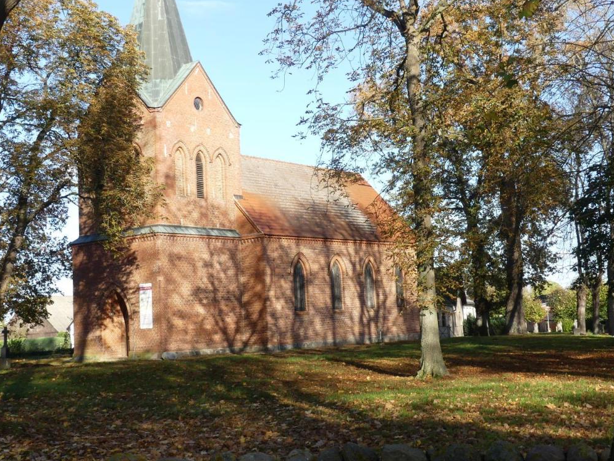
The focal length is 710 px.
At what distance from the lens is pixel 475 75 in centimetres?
1790

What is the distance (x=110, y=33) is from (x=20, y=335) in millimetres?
34218

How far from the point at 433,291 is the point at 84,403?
822cm

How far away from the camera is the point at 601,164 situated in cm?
770

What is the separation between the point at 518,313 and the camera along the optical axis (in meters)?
37.1

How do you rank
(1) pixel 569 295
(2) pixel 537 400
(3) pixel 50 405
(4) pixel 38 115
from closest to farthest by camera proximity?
(2) pixel 537 400 < (3) pixel 50 405 < (4) pixel 38 115 < (1) pixel 569 295

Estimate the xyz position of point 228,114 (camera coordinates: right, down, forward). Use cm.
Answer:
(-381, -561, 3459)

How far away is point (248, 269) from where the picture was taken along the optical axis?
3437 centimetres

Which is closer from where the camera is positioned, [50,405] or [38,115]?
[50,405]

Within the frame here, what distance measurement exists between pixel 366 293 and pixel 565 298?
27057mm

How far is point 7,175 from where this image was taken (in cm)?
2571

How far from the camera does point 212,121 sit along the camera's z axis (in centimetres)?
3390

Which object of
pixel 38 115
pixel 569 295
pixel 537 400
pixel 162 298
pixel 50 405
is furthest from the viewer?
pixel 569 295

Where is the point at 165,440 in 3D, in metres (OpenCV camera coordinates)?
(-2.12, 3.16, 10.88)

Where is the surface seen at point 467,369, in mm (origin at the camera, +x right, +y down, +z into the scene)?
(4378, 3788, 19381)

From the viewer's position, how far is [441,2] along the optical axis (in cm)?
1679

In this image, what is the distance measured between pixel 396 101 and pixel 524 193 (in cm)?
612

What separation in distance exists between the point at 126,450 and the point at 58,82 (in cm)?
1852

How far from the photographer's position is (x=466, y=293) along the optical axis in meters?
43.4

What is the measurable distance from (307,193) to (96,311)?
44.4 ft

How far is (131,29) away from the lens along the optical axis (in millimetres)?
27642

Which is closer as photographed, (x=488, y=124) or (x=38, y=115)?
(x=488, y=124)

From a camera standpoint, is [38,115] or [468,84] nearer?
[468,84]
